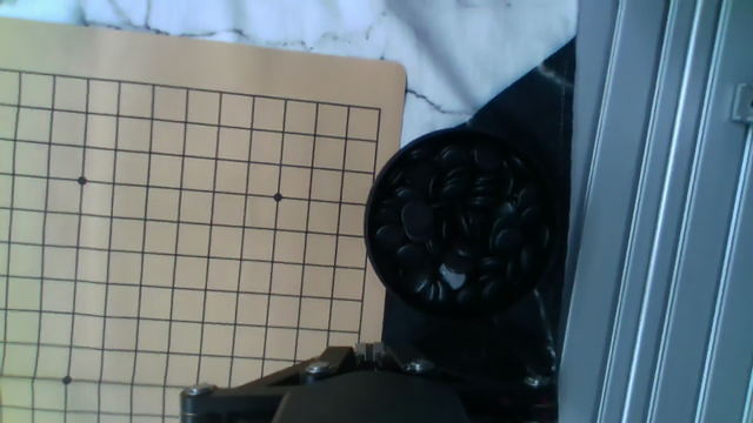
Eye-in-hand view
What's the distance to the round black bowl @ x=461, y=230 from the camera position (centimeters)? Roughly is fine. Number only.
36
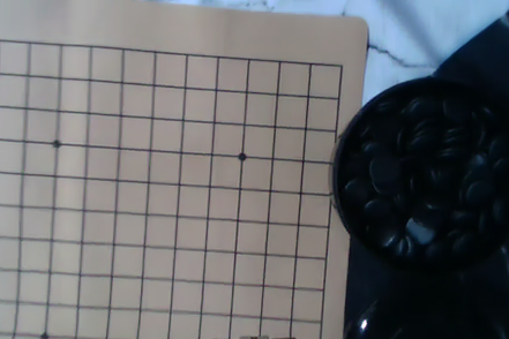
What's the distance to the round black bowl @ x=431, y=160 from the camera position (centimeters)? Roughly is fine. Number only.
35
